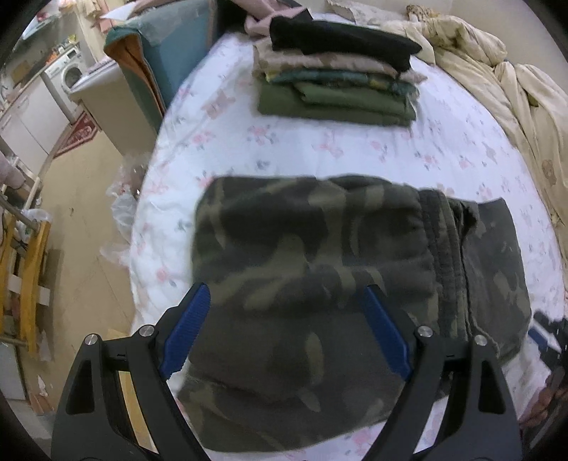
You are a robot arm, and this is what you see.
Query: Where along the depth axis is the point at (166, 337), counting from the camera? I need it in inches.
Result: 2.5 inches
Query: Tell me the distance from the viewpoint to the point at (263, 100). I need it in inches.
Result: 12.1 inches
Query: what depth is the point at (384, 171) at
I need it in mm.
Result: 283 millimetres
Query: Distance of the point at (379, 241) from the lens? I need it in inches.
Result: 6.9 inches
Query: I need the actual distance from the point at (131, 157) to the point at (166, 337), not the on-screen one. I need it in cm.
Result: 83.6 centimetres
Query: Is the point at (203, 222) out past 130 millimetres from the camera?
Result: yes
